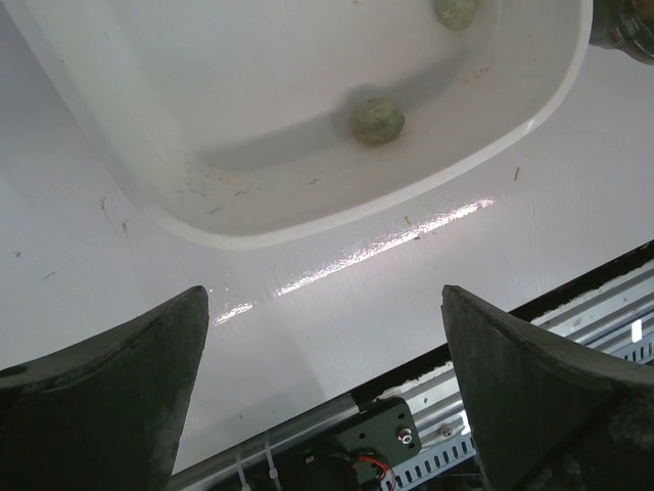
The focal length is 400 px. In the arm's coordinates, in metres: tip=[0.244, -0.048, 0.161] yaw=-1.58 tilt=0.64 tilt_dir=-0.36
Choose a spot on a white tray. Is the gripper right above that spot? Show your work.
White tray: at (215, 104)
Going straight down, the gripper lands at: (292, 244)
Offset right in the picture ≈ -0.037 m
Offset up in the picture ≈ 0.076 m
Picture right, in the arm's axes = (cos(yaw), sin(yaw)) = (cos(-1.58), sin(-1.58)) = (-0.009, -1.000)
Picture up, in the arm's axes = (-sin(yaw), cos(yaw)) = (1.000, -0.009)
Move = offset right × picture right + offset up × picture up = -0.037 × (-0.009, -1.000) + 0.076 × (1.000, -0.009) = (0.076, 0.036) m
Target = tip + move = (0.244, -0.048) + (0.076, 0.036) = (0.320, -0.012) m
Length of the move = √(0.076² + 0.036²) = 0.084 m
Lined up (within 0.02 m)? 0.084 ≥ 0.02, so no
